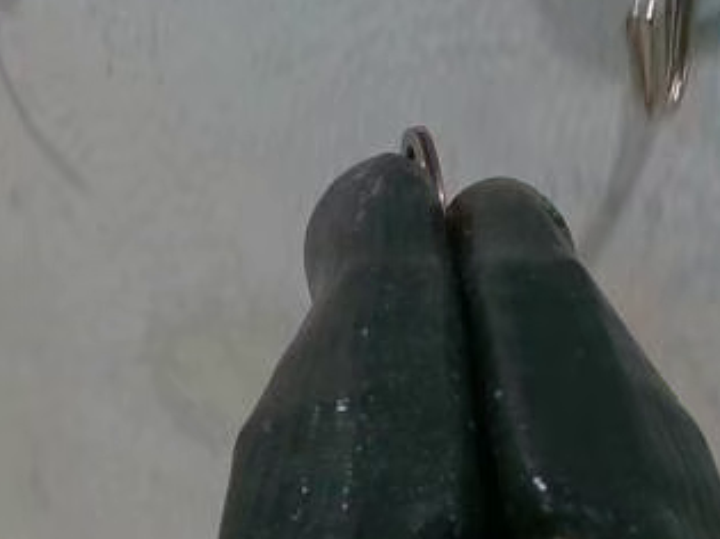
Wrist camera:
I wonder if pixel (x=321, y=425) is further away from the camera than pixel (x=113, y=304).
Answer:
no
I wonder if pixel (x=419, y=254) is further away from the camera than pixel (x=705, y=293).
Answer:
no
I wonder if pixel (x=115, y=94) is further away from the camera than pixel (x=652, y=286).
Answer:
yes
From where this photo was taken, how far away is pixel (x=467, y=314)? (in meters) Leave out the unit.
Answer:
0.074
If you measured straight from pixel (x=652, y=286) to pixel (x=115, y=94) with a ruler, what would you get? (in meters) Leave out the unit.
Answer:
0.132
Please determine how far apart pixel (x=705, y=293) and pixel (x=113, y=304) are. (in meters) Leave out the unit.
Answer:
0.157
